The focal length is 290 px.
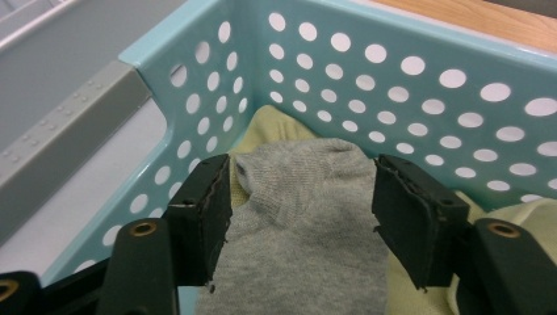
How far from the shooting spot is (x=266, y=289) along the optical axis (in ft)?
0.364

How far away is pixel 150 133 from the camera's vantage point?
18.1cm

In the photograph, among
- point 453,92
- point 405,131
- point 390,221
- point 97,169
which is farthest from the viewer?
point 97,169

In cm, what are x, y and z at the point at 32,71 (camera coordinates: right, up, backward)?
(-10.4, 3.6, -12.0)

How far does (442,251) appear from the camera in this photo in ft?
0.226

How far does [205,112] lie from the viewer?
0.133 m

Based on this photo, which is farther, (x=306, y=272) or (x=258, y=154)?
(x=258, y=154)

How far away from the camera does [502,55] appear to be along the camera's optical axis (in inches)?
3.69

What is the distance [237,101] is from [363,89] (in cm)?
6.6

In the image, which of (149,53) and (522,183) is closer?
(149,53)

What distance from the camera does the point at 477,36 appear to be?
0.097 meters

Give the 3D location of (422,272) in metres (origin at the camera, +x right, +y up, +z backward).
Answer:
(0.037, -0.029, -0.072)

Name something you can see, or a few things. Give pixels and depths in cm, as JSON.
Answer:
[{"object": "teal perforated basket", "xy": [421, 99], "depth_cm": 11.9}, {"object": "grey sock", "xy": [309, 222], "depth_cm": 11.9}, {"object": "pale yellow sock", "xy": [263, 124], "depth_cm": 16.1}]

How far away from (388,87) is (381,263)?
74mm

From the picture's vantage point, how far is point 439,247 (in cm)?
6.8

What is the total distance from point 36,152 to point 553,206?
0.578ft

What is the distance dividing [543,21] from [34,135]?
381 millimetres

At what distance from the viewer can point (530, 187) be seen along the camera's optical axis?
124 mm
